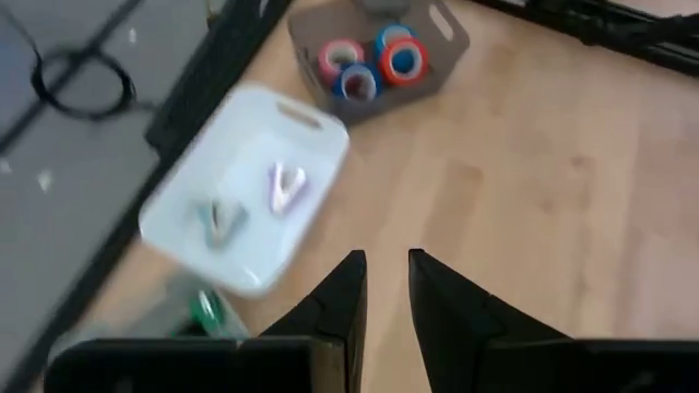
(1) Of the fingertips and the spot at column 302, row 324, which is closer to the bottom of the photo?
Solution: the spot at column 302, row 324
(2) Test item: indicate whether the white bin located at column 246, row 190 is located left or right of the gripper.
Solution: left
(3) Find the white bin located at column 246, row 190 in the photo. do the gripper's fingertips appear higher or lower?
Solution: lower
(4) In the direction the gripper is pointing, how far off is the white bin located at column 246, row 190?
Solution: 30.4 centimetres
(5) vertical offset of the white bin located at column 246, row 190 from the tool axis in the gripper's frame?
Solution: 7.8 centimetres down
